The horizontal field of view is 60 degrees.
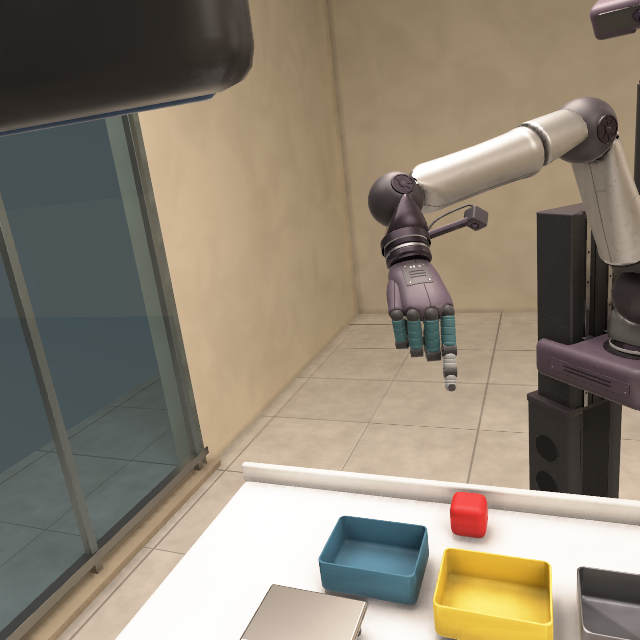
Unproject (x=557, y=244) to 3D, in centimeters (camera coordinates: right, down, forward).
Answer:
(47.1, -15.0, 110.5)

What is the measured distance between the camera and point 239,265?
320.9 cm

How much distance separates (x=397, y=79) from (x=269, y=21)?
1357mm

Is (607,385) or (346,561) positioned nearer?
(346,561)

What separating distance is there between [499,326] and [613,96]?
1.870 metres

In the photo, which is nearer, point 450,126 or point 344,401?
point 344,401

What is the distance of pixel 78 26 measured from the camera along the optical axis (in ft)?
0.859

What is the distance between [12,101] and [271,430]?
3.030m

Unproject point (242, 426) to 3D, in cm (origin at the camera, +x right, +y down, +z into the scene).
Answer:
(-44.9, 61.7, 323.0)

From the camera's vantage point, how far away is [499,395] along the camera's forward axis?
3309mm

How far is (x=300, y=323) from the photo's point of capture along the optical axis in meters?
4.021

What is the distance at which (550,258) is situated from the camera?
1130 millimetres

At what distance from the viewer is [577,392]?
1169mm

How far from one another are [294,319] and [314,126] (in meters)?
1.540

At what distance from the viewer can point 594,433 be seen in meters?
1.211

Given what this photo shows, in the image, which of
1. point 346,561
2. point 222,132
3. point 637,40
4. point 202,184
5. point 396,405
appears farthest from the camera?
point 637,40

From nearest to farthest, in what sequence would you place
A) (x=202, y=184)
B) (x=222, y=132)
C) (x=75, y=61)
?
(x=75, y=61) < (x=202, y=184) < (x=222, y=132)

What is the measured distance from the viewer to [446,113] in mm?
4497

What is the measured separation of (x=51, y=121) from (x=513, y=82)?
181.18 inches

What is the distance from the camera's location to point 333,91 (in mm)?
4698

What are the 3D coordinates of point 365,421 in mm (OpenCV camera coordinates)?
(261, 582, 3194)

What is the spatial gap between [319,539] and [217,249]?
7.437 feet
